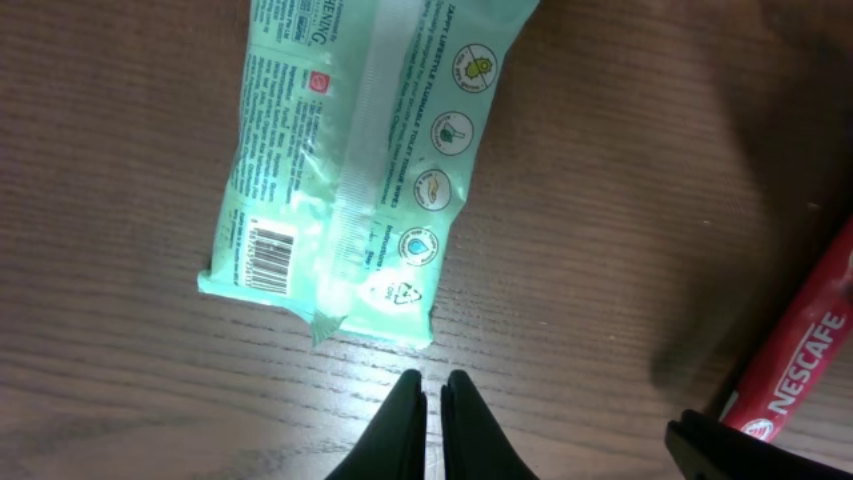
**Question:** After rotating the frame by 180°, which direction from the red pack at x=813, y=328, right or left, would you look to find the small barcode at x=268, y=244?
**Answer:** Right

**Question:** Shove the red pack at x=813, y=328 away from the small barcode at x=268, y=244: does it go right or left in this picture?
**Answer:** Right

